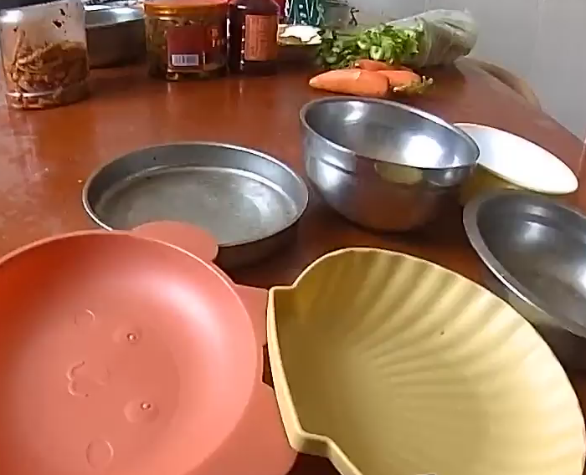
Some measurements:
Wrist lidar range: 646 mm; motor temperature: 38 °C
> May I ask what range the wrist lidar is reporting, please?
646 mm
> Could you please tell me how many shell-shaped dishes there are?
Just one.
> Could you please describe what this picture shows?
It shows a reddish-brown table with assorted dishes and metal bowls in front, and jars, a bottle and vegetables towards the back.
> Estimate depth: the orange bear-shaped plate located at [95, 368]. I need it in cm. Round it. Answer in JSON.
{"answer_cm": 20}
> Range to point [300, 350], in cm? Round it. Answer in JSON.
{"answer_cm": 21}
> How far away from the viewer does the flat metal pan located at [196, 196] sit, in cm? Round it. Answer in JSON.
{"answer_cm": 34}
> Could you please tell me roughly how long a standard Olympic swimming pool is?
50 metres.
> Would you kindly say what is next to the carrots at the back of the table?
Some leafy green vegetables are next to the carrots.
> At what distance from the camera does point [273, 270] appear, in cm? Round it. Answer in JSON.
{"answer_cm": 28}
